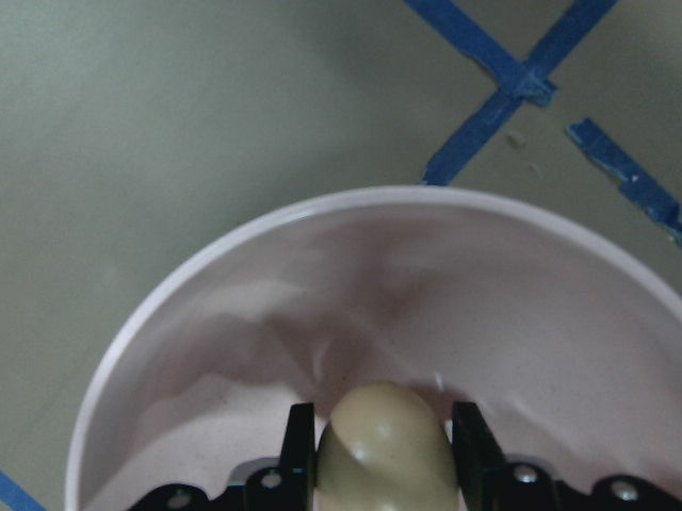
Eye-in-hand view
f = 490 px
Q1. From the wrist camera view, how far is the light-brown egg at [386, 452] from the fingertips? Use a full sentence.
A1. The separation between the fingertips and the light-brown egg at [386, 452] measures 2.9 centimetres.

